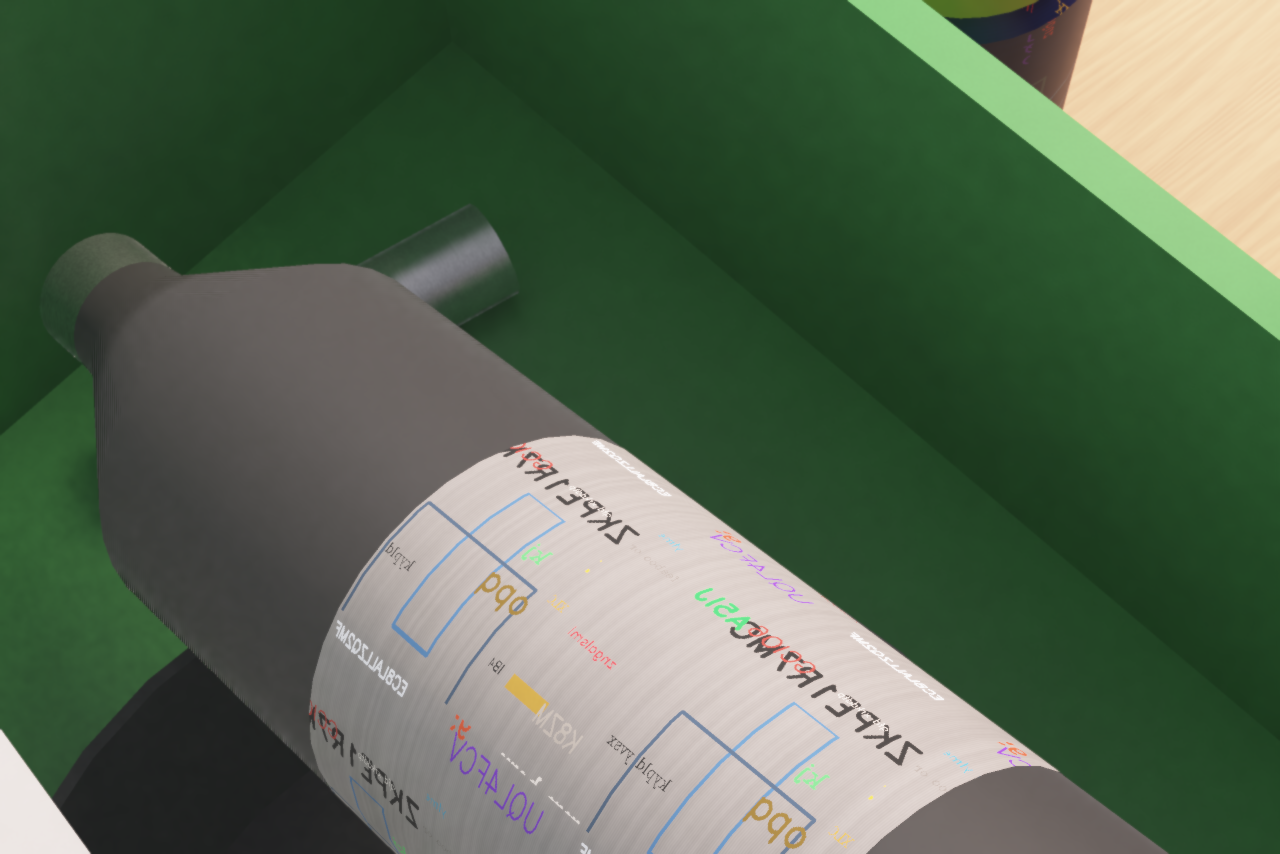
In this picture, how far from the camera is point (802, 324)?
From the lens, point (802, 324) is about 654 millimetres away.
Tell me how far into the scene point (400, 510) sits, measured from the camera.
Point (400, 510) appears at a camera distance of 454 millimetres.
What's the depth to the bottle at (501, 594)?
The bottle at (501, 594) is at a depth of 435 millimetres.
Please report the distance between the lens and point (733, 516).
The distance between the camera and point (733, 516) comes out to 641 millimetres.
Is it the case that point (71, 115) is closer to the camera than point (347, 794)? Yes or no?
No.
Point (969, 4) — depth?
The depth of point (969, 4) is 565 millimetres.
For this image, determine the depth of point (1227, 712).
From the viewpoint of this photo, point (1227, 712) is 618 millimetres away.
